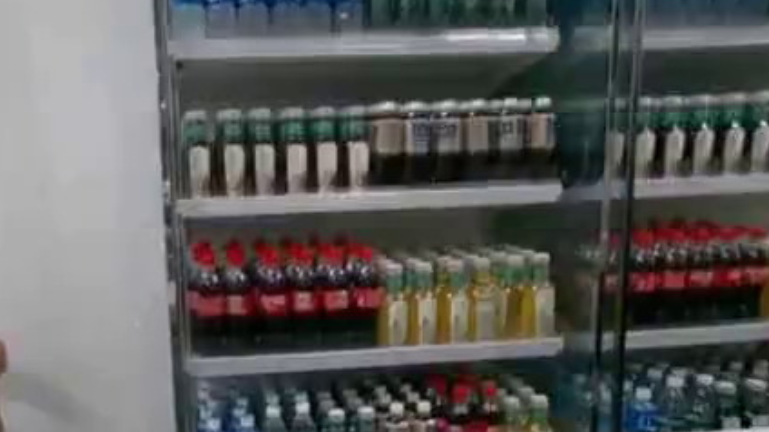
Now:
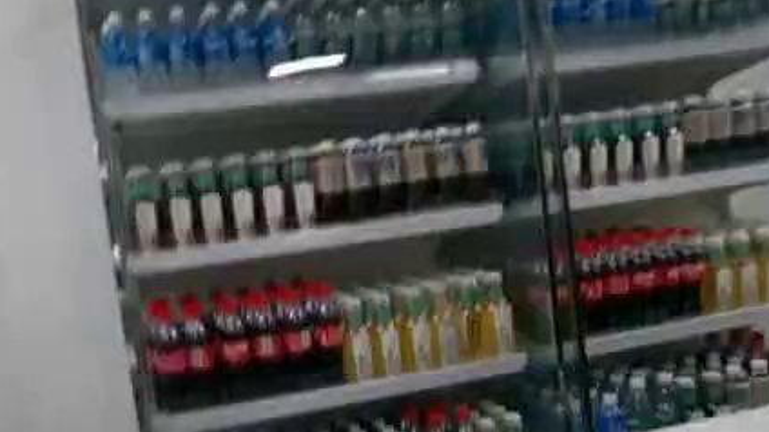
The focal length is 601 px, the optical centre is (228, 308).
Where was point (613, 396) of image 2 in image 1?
[648, 391]
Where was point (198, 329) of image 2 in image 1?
[238, 277]
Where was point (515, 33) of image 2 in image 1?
[606, 2]
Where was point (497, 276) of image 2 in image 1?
[546, 258]
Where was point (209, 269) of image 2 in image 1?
[256, 219]
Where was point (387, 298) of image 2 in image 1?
[429, 267]
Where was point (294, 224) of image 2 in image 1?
[346, 182]
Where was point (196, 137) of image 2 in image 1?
[258, 82]
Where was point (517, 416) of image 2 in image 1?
[545, 399]
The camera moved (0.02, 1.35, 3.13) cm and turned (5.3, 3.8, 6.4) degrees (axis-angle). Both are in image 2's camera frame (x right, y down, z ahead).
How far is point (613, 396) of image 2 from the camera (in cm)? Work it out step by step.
Same point in image 1: (648, 391)
Lens distortion: small
With the camera's turn undone = (648, 391) rotated by (-5.3, -3.8, -6.4) degrees = (606, 399)
Shift in x = 606 − 613 = -7 px, too small to triangulate
Estimated depth ≈ 148.8 cm
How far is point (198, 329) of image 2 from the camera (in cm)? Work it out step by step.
Same point in image 1: (238, 277)
Lens distortion: small
With the camera's turn undone = (238, 277) rotated by (-5.3, -3.8, -6.4) degrees = (198, 334)
Shift in y = 334 − 329 = 5 px, too small to triangulate
Estimated depth ≈ 134.1 cm
